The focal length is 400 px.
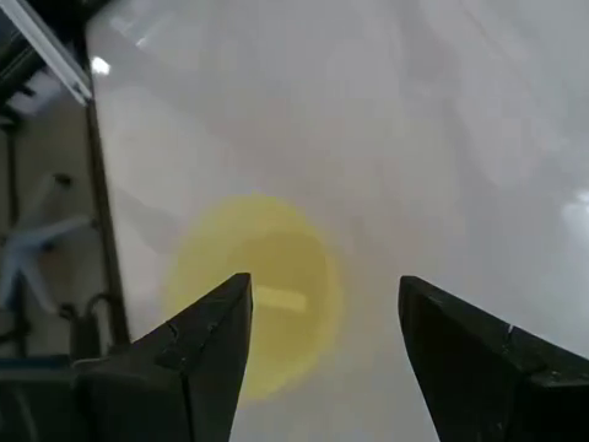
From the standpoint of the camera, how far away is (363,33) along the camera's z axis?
12.46 inches

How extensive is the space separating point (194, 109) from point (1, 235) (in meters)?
1.19

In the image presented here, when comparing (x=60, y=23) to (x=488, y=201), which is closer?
(x=488, y=201)

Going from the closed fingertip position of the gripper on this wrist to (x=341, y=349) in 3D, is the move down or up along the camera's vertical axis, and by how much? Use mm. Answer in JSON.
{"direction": "down", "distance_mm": 64}

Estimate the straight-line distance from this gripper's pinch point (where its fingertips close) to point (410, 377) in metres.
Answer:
0.16

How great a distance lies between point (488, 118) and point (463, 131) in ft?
0.06

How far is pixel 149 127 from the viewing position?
0.42 m

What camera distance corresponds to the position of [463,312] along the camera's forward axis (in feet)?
0.27

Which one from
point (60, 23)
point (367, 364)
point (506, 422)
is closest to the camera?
point (506, 422)

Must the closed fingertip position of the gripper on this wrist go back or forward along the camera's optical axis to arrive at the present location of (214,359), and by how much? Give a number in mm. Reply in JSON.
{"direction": "back", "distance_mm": 35}

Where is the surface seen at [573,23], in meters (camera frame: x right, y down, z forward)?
(0.169, -0.120, 0.243)

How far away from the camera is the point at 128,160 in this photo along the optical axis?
1.385 feet

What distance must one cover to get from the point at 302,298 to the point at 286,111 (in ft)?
0.51

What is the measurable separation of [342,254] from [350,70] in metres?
0.15

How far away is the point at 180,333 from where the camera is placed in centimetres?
7.1

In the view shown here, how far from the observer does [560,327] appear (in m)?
0.21

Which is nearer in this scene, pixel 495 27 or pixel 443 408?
pixel 443 408

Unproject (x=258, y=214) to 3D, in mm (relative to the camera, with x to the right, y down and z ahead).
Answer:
(-29, -5, 320)

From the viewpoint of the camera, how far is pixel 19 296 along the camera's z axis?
3.742 feet

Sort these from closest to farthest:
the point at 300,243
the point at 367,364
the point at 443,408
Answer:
1. the point at 443,408
2. the point at 367,364
3. the point at 300,243

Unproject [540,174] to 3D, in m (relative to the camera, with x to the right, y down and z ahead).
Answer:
(0.142, -0.026, 0.231)

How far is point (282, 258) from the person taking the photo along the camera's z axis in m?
0.30

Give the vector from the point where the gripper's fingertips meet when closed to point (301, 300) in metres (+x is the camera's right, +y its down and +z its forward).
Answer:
(-0.005, 0.037, 0.173)

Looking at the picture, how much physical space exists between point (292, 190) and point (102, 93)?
12.34 inches

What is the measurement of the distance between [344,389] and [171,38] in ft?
1.31

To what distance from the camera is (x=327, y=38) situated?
333 mm

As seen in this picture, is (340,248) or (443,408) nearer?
(443,408)
